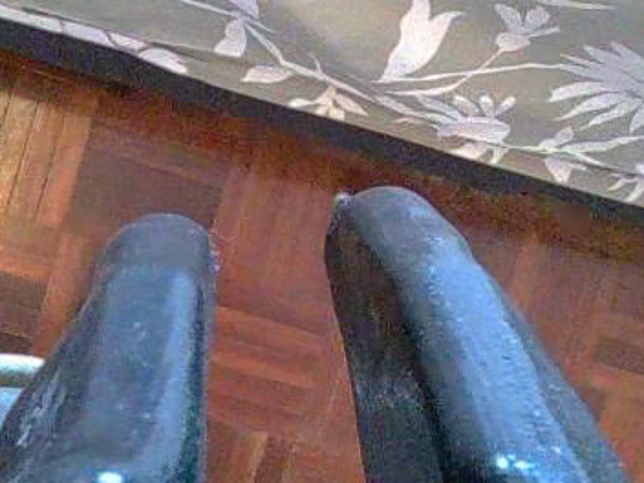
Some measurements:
Need to know the nearer one: the spot at <300, 202> or the spot at <238, 0>.
The spot at <238, 0>
Need to know the nearer one: the spot at <597, 48> or the spot at <266, 139>.
The spot at <597, 48>
Need to know the nearer one: the spot at <15, 299> or the spot at <540, 83>.
The spot at <540, 83>
